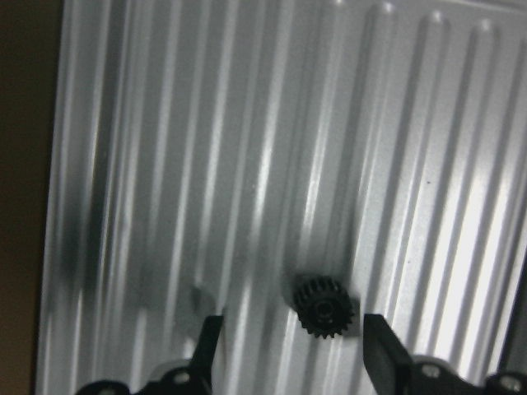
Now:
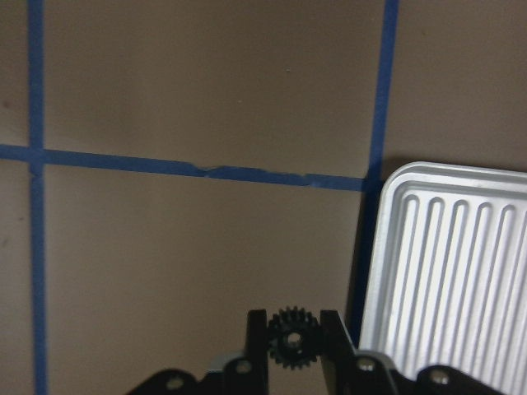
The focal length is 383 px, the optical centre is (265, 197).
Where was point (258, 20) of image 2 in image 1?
out of view
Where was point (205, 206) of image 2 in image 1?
out of view
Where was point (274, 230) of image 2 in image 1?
out of view
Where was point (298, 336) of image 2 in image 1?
moved
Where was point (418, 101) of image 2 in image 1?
out of view
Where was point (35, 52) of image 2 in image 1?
out of view
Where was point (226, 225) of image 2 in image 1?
out of view
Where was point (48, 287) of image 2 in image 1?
out of view
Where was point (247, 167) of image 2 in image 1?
out of view
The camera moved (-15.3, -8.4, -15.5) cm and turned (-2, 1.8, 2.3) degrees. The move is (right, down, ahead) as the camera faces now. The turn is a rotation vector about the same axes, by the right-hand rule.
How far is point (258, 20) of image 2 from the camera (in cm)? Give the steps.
Same point in image 1: out of view, so can't triangulate
Depth by eye: about 25.9 cm
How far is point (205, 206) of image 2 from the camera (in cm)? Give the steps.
Same point in image 1: out of view, so can't triangulate
Depth by eye: about 27.8 cm
